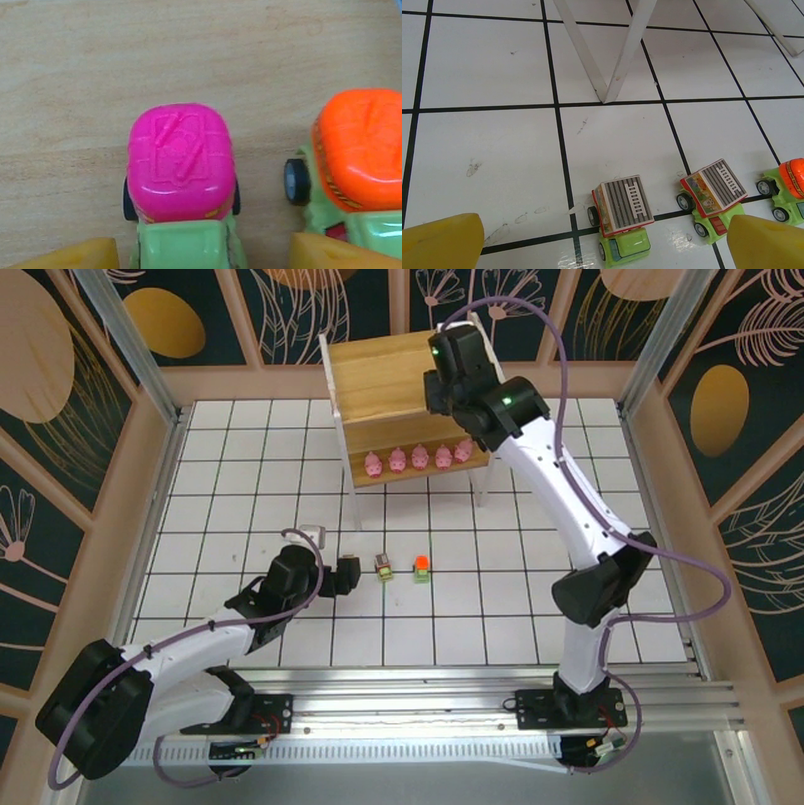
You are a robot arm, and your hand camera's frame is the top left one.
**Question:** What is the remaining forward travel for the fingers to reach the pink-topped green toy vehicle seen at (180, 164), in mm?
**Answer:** 9mm

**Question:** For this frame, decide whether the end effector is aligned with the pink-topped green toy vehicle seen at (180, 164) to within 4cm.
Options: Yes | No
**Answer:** Yes

